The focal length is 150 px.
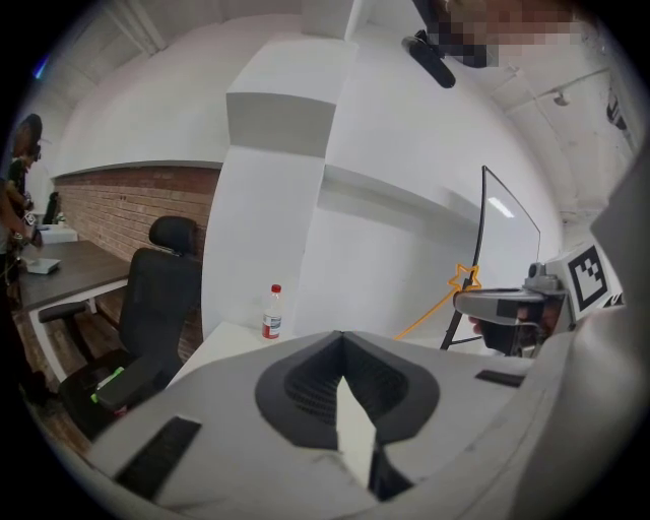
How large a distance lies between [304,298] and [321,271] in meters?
0.160

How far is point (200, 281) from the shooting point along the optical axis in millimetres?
568

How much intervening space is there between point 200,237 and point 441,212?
4.239 ft

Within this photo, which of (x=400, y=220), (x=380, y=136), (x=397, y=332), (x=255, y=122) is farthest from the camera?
(x=397, y=332)

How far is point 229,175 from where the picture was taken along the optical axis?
47.5cm

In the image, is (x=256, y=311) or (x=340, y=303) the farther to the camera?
(x=340, y=303)

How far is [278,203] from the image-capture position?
508 millimetres

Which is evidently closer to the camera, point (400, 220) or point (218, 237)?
point (218, 237)

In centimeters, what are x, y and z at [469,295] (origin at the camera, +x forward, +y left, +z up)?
(14.4, -16.8, -4.5)

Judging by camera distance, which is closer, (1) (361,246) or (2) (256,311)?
(2) (256,311)

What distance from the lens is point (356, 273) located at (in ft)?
2.529

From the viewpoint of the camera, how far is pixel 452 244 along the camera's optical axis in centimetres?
85.1

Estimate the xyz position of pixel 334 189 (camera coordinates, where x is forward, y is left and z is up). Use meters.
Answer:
(0.705, -0.023, 0.332)

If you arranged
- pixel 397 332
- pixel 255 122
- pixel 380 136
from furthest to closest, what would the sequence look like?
pixel 397 332 > pixel 380 136 > pixel 255 122

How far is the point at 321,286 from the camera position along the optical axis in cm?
75.0

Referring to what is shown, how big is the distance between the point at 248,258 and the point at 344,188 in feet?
1.773

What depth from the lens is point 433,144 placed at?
59.9 cm

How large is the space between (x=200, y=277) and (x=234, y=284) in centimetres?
24.1

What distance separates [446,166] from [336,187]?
1.988 feet

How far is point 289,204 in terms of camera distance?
51.3 cm

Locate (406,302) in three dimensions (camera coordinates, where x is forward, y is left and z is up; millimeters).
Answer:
(842, -459, -267)

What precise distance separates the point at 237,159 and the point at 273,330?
63.7 centimetres

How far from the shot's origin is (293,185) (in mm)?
507
